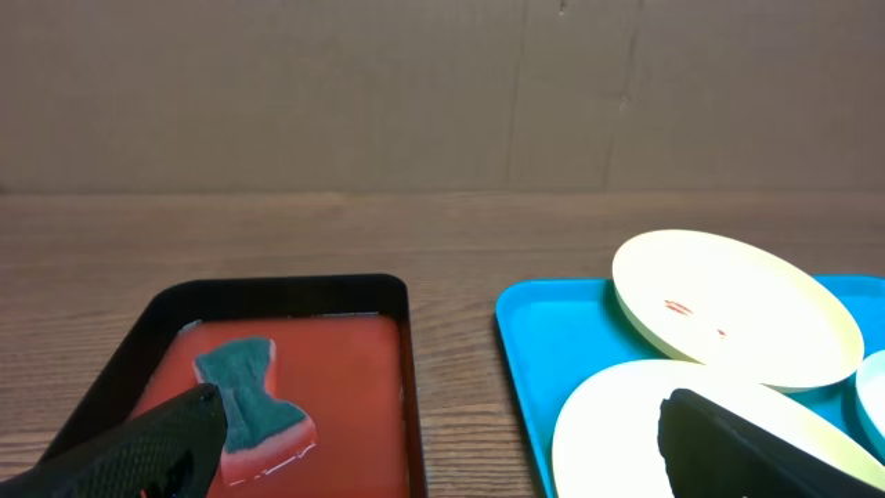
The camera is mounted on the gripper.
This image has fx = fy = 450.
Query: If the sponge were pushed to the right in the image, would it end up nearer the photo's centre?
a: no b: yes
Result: b
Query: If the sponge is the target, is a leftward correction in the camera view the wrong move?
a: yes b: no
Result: b
